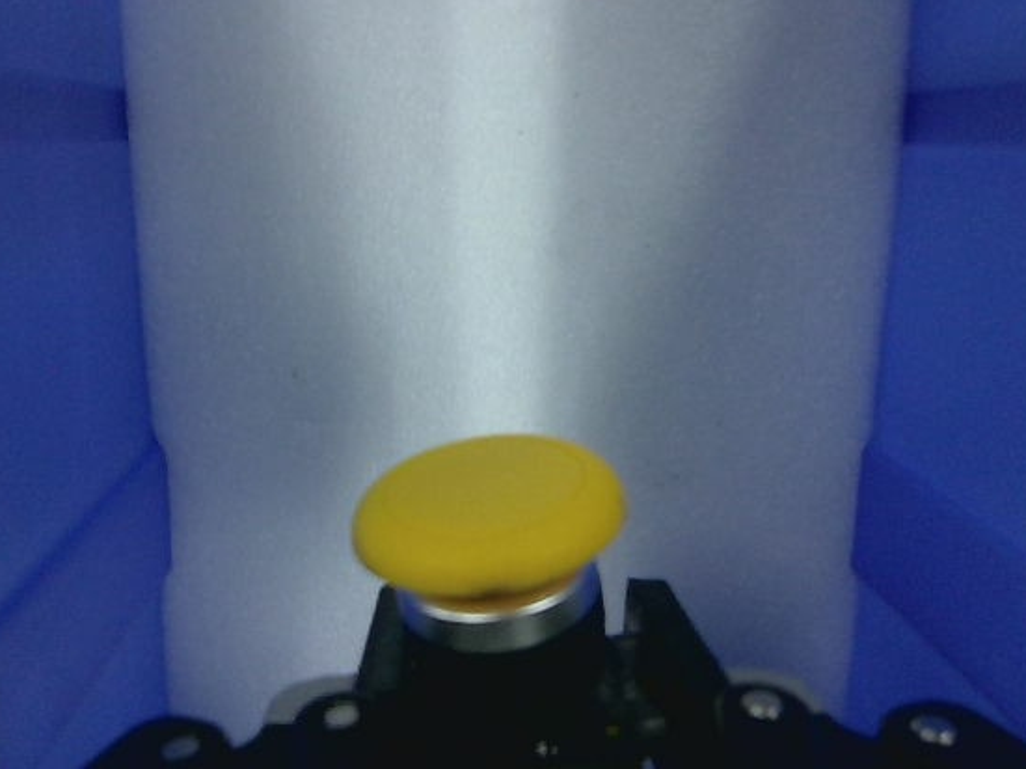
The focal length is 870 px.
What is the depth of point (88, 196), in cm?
17.3
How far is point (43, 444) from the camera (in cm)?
15.4
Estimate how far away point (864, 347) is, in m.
0.206
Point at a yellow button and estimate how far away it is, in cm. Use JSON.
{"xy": [486, 516], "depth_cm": 13.2}
